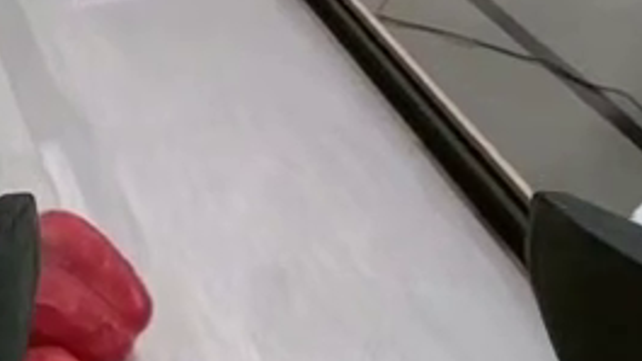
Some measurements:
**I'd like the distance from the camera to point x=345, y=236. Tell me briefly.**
The range from the camera to point x=345, y=236 is 0.481 metres.

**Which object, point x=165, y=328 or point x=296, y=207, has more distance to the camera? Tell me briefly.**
Looking at point x=165, y=328 and point x=296, y=207, the one further back is point x=296, y=207.

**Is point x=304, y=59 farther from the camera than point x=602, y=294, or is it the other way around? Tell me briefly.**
Of point x=304, y=59 and point x=602, y=294, the more remote from the camera is point x=304, y=59.

